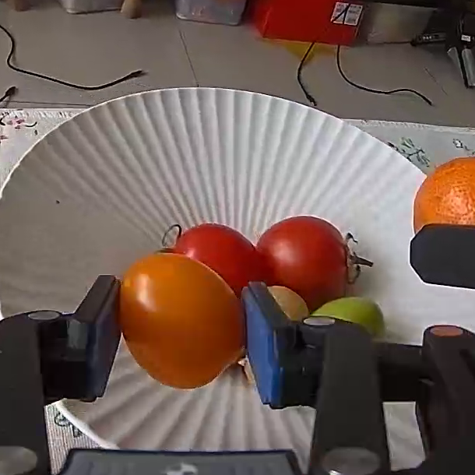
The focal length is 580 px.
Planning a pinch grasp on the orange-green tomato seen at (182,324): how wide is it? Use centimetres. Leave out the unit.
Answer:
3.0
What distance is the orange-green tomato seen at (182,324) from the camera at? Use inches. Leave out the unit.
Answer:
5.5
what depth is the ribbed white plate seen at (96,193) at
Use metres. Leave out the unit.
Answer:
0.246
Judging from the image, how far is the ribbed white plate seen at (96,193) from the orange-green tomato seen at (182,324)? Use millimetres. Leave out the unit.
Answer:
116
